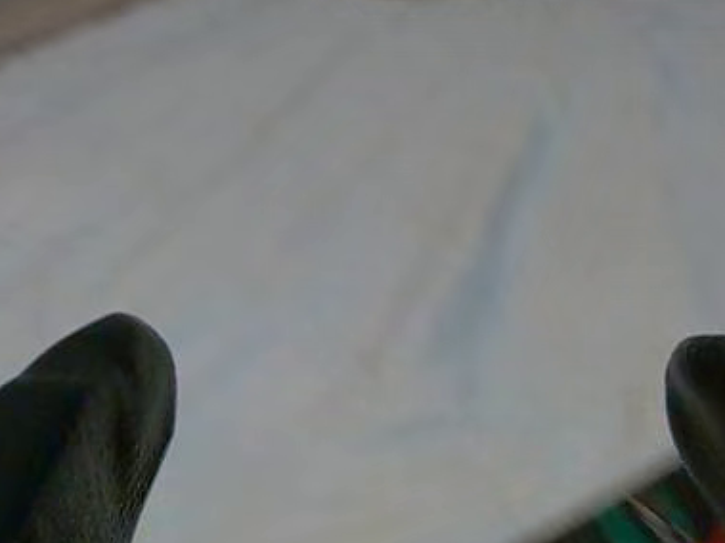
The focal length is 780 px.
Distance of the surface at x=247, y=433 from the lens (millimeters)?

318 millimeters

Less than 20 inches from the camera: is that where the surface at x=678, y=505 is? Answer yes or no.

yes

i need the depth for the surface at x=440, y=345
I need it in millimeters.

364 millimeters

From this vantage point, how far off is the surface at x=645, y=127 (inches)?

22.8 inches

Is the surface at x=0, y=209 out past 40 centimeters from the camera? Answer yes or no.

yes

